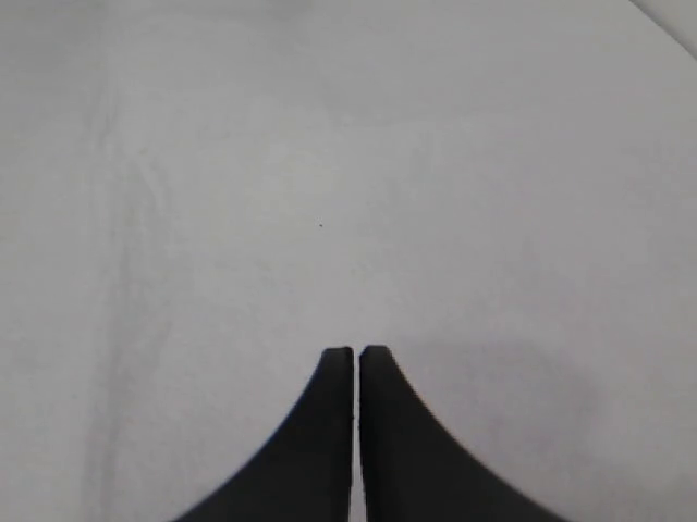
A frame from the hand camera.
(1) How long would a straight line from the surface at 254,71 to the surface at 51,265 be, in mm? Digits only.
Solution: 180
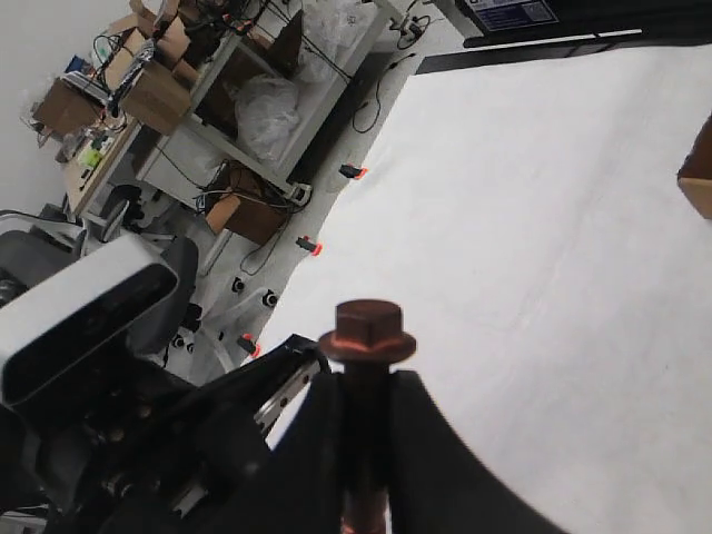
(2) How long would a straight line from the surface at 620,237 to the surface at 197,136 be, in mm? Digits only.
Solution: 2381
